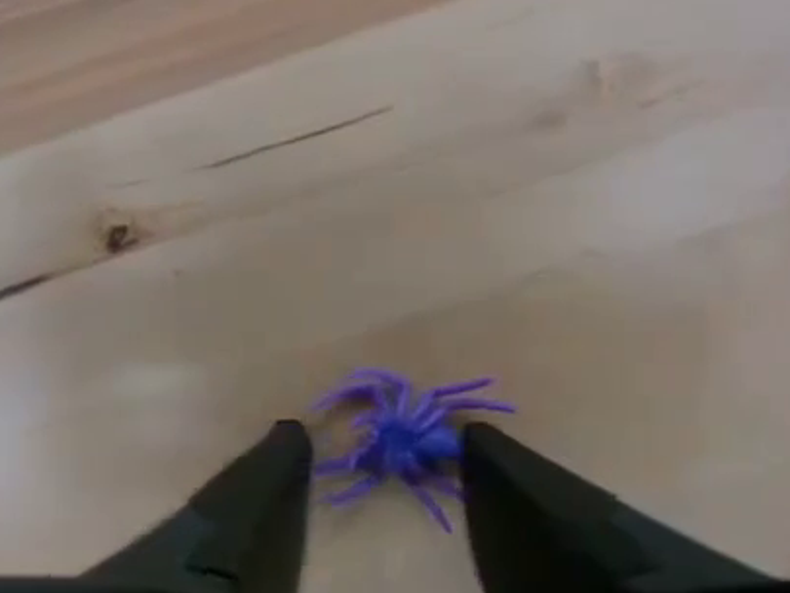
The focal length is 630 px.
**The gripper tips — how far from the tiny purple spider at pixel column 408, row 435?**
0.008 meters

